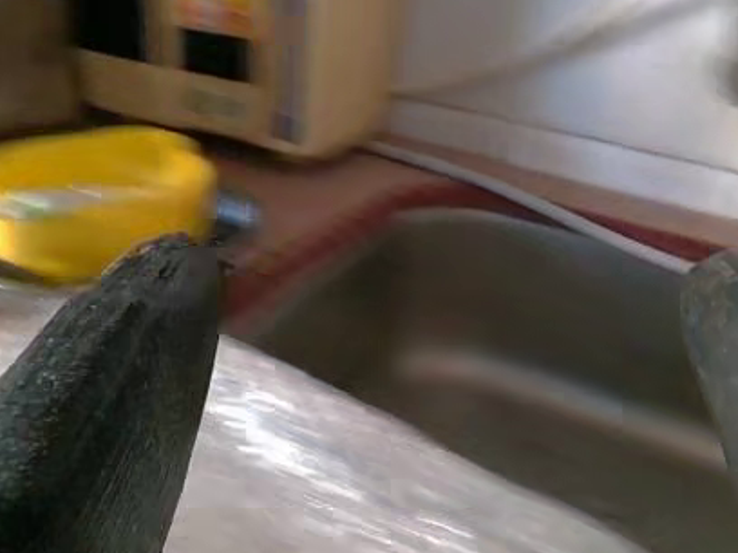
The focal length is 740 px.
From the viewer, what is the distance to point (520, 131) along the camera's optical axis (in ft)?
1.970

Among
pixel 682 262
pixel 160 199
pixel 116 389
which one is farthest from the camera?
pixel 682 262

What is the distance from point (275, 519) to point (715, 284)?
15.7 centimetres

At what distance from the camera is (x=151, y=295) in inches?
3.08

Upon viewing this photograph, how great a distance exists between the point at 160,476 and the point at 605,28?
548 millimetres

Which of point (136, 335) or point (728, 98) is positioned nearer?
point (136, 335)

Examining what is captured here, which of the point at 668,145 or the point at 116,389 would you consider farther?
the point at 668,145

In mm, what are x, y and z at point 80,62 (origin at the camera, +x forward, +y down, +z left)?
(566, -169, 226)

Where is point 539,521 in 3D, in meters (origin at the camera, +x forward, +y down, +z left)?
(0.207, 0.069, -0.049)

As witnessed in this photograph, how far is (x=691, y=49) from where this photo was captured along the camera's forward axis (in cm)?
52.0

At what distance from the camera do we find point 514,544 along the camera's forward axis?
0.203 m

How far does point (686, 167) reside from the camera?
21.72 inches

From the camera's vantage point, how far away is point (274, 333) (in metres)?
0.414

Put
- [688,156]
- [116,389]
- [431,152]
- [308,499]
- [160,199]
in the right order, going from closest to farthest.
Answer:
[116,389]
[308,499]
[160,199]
[688,156]
[431,152]

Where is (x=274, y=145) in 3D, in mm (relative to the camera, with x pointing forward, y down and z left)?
(523, -96, 68)

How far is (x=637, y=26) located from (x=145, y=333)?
545mm

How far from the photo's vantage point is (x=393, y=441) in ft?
0.769

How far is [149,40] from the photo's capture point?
1.744 ft

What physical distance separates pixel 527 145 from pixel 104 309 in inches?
22.19

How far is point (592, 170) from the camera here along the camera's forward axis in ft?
1.924

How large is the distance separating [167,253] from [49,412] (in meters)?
0.030

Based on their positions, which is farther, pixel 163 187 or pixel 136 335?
pixel 163 187

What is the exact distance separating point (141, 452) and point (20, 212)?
0.916ft
